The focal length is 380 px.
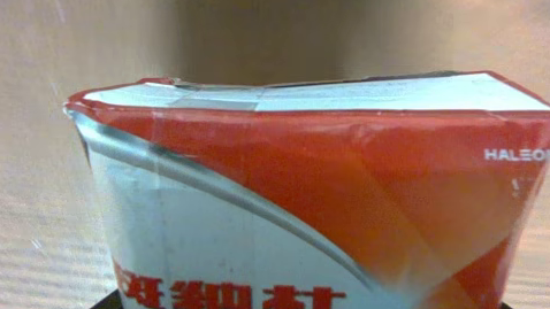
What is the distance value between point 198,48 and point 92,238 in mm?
97

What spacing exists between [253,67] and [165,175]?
11.0 centimetres

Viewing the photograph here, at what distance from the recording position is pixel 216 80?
0.519 feet

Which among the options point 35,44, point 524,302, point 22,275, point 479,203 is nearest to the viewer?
point 479,203

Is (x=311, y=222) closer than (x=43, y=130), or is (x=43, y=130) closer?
(x=311, y=222)

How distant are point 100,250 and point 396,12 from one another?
168 mm

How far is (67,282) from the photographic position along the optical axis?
0.572 ft

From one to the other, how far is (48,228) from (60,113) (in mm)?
52

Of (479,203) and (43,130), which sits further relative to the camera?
(43,130)

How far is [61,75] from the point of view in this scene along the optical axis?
0.154 meters

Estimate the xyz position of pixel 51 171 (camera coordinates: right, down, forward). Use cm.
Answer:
(-9.5, 0.7, 16.3)

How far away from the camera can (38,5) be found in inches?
5.82

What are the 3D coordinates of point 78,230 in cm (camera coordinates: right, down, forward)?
(-8.7, 3.4, 16.9)

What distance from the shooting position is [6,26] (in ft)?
0.488

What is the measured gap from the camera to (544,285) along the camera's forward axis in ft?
0.632

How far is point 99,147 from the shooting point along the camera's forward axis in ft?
0.187

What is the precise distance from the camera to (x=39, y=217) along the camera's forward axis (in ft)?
0.547

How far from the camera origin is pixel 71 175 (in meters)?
0.164

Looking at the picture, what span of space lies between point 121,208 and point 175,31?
0.112m

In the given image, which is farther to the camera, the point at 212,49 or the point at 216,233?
the point at 212,49

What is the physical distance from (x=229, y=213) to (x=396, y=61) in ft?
0.429

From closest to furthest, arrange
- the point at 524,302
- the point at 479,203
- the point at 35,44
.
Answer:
the point at 479,203 < the point at 35,44 < the point at 524,302

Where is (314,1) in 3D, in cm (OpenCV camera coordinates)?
(1.7, -6.4, 15.4)
